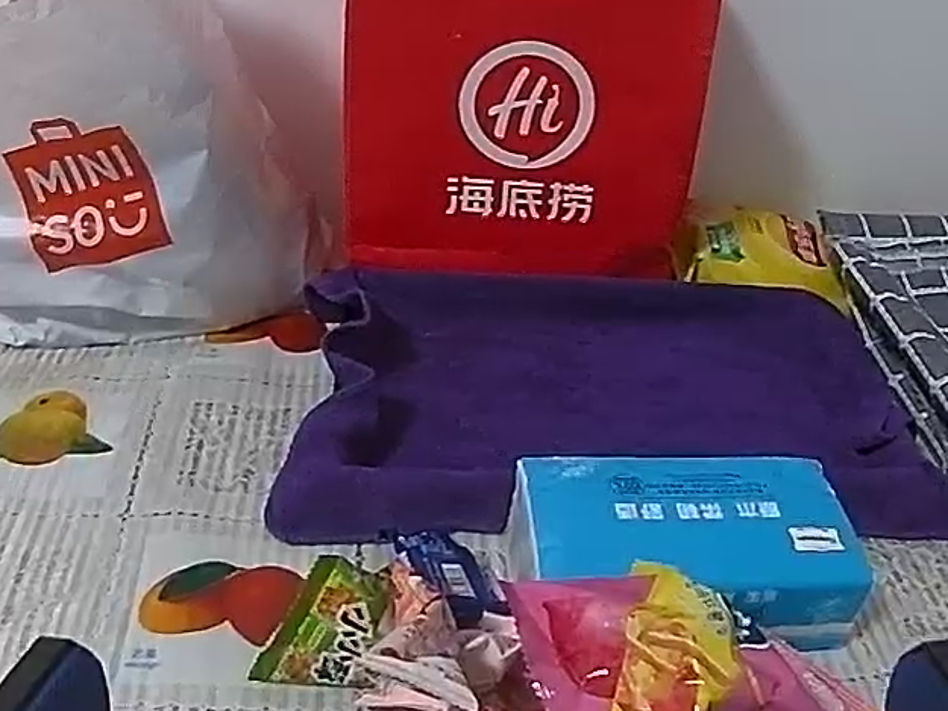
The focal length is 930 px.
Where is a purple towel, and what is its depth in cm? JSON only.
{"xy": [458, 372], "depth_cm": 58.3}
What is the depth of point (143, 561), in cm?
43.0
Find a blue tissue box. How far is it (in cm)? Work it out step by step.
Location: (754, 529)
Endpoints: (515, 482), (869, 569)
Size in the image = √((869 - 515)² + (569 - 482)²) = 365 px
True size ≈ 16.6 cm
Depth = focal length × true size / size in the image = 930 × 16.6 / 365 = 42.3 cm
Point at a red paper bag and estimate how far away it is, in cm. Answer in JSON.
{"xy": [527, 50], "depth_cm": 54.2}
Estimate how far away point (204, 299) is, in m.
0.577
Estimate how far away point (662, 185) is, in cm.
59.8
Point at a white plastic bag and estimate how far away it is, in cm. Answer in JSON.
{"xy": [79, 138], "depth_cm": 48.9}
